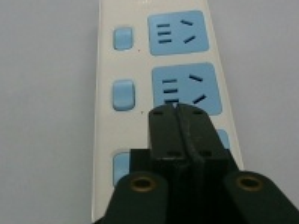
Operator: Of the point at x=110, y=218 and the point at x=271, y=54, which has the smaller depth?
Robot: point at x=110, y=218
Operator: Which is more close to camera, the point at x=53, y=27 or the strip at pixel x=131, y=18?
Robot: strip at pixel x=131, y=18
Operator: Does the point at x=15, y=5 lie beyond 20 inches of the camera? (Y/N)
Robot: N
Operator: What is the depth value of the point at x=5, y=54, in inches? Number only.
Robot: 9.3
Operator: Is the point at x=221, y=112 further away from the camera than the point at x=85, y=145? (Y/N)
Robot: N
